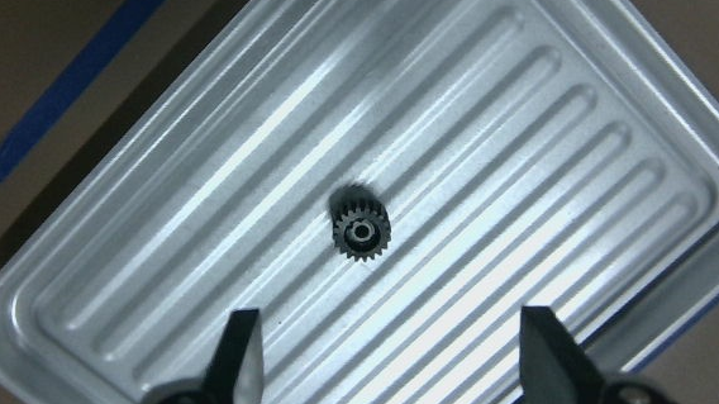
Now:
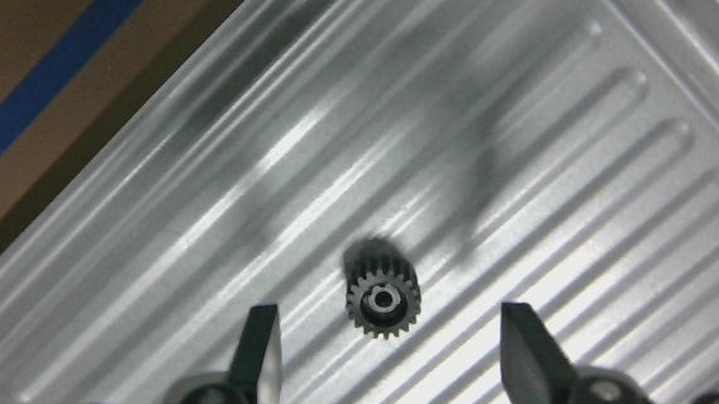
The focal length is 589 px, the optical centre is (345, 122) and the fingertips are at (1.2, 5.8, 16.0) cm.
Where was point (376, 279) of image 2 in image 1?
[356, 215]
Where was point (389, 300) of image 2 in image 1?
[366, 232]
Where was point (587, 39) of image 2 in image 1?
[513, 25]
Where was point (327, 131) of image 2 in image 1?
[313, 102]
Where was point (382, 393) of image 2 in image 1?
[363, 307]
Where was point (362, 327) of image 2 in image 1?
[346, 253]
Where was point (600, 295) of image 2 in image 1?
[530, 224]
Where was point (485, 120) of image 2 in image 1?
[437, 90]
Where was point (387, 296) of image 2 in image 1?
[365, 229]
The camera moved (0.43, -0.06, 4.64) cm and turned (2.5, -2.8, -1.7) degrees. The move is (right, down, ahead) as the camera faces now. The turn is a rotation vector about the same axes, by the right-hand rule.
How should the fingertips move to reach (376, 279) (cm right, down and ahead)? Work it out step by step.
Same point in image 1: (356, 215)
Lens distortion: small
Without the rotation = (356, 215) rotated by (-2.5, 2.8, 1.7) degrees = (382, 242)
Disparity in y = 242 - 279 = -37 px
Pixels from centre = 242 - 122 = 120 px
Depth = (focal length × move down - pixels from centre × move ahead) / disparity = (589 × (-0.06) - 120 × 4.64) / (-37) = (-35.34 - 556.8) / (-37) = -592.14 / (-37) = 16.0 cm
Right of the camera = (x - centre x) × depth / focal length = (376 - 345) × 16.0 / 589 = 0.8 cm
Down from the camera = (y - centre y) × depth / focal length = (279 - 122) × 16.0 / 589 = 4.3 cm
From the fingertips = (right, down, depth) - fingertips = (0.8, 4.3, 16.0) - (1.2, 5.8, 16.0) = (-0.4, -1.5, 0.0) cm
Is that point where the fingertips would close? maybe
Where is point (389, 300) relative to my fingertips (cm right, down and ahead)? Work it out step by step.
Same point in image 1: (366, 232)
Lens distortion: small
Without the rotation = (366, 232) rotated by (-2.5, 2.8, 1.7) degrees = (392, 260)
Disparity in y = 260 - 300 = -40 px
Pixels from centre = 260 - 122 = 138 px
Depth = (focal length × move down - pixels from centre × move ahead) / disparity = (589 × (-0.06) - 138 × 4.64) / (-40) = (-35.34 - 640.32) / (-40) = -675.66 / (-40) = 16.9 cm
Right of the camera = (x - centre x) × depth / focal length = (389 - 345) × 16.9 / 589 = 1.3 cm
Down from the camera = (y - centre y) × depth / focal length = (300 - 122) × 16.9 / 589 = 5.1 cm
From the fingertips = (right, down, depth) - fingertips = (1.3, 5.1, 16.9) - (1.2, 5.8, 16.0) = (0.1, -0.7, 0.9) cm
Is that point where the fingertips would close? maybe
